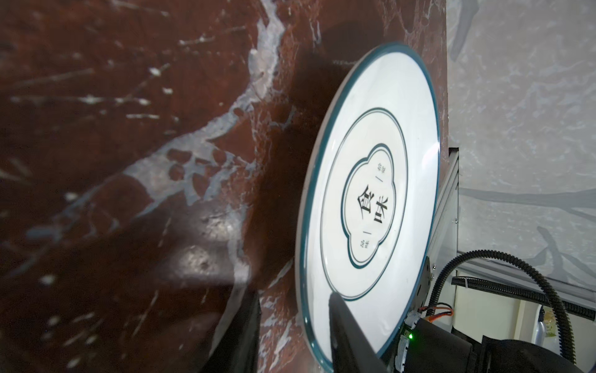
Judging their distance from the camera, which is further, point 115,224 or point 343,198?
point 343,198

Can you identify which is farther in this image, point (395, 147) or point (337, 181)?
point (395, 147)

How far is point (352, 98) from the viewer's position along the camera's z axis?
0.338ft

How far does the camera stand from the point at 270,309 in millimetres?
106

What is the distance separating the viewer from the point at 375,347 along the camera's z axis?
15.3cm

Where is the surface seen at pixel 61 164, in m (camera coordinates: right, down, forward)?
(-0.058, -0.005, 0.052)

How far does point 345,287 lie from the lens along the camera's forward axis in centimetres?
14.5

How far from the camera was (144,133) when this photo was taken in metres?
0.062

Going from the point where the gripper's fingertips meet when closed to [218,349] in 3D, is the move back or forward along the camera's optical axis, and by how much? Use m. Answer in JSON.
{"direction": "back", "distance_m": 0.030}

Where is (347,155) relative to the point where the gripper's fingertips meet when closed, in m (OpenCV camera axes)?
(0.031, -0.068, 0.031)

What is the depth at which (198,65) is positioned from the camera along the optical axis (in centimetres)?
7.0

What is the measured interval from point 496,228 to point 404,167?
418mm

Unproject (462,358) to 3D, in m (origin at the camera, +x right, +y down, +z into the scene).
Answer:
(0.163, 0.158, 0.204)

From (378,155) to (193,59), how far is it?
0.129m

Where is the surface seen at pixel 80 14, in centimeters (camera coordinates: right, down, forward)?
(-5.3, -3.9, 5.1)

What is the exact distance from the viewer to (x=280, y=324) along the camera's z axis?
0.369 feet

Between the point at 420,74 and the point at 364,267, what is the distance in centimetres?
13.8

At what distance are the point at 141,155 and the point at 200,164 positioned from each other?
0.017 meters

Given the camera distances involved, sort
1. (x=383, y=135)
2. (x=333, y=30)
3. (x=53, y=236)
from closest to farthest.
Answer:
(x=53, y=236)
(x=333, y=30)
(x=383, y=135)

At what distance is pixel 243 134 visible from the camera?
85mm

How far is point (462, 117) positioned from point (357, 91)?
1.170 ft

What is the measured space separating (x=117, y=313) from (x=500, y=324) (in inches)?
30.50

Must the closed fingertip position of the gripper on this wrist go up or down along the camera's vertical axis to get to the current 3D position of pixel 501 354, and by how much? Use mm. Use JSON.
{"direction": "down", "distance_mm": 98}

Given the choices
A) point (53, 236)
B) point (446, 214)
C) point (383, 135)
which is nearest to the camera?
point (53, 236)

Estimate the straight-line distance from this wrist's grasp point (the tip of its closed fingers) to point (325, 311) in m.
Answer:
0.030

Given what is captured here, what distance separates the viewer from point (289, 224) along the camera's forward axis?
0.356 feet
